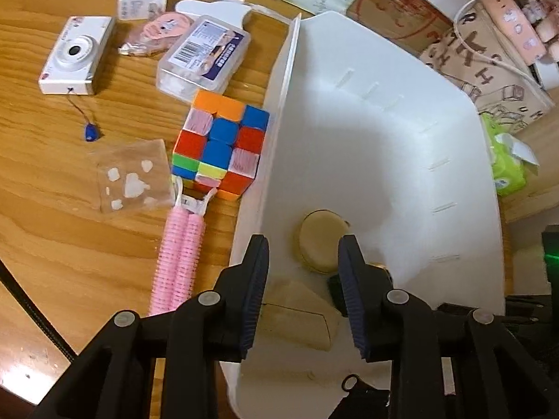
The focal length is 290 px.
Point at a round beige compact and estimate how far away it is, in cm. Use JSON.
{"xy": [321, 241], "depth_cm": 22.8}
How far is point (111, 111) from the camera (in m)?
0.201
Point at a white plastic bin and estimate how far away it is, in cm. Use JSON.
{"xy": [393, 119], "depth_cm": 35.2}
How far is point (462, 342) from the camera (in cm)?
6.3
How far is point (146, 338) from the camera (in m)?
0.062
